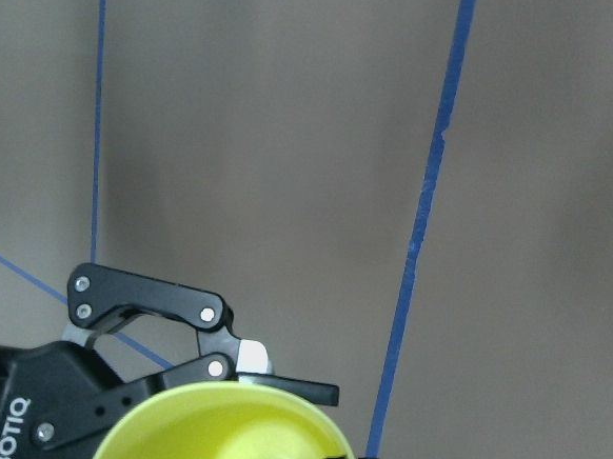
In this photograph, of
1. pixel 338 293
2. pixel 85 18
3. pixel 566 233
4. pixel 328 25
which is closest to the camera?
pixel 566 233

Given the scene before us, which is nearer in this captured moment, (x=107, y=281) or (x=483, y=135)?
(x=107, y=281)

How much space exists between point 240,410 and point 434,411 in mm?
231

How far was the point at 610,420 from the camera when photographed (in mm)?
289

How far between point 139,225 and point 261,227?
175mm

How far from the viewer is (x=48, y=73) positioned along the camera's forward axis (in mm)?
595

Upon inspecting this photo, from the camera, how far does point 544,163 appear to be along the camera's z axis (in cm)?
29.0

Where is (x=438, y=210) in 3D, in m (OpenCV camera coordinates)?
(0.091, -0.013, 0.333)

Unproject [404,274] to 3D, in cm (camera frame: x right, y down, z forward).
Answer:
(7.2, 3.3, 35.4)

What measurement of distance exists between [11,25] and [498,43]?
62.8 centimetres

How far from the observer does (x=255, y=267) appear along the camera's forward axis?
0.439m

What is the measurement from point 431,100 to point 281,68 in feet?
0.431

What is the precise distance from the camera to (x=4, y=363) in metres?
0.173

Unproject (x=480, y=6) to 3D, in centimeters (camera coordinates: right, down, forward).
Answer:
(10.8, -13.8, 29.8)

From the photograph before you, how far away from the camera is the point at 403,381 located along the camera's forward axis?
0.367 metres

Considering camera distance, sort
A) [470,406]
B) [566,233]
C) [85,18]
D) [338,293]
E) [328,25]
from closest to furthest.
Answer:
1. [566,233]
2. [470,406]
3. [328,25]
4. [338,293]
5. [85,18]

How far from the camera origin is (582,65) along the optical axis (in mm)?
271

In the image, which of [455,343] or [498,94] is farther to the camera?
[455,343]

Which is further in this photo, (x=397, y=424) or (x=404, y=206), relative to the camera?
(x=397, y=424)

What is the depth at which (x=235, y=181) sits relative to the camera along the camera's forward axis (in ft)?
1.442

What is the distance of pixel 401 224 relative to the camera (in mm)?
350

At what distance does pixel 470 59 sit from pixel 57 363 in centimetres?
28.1

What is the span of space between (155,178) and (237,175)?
0.382ft
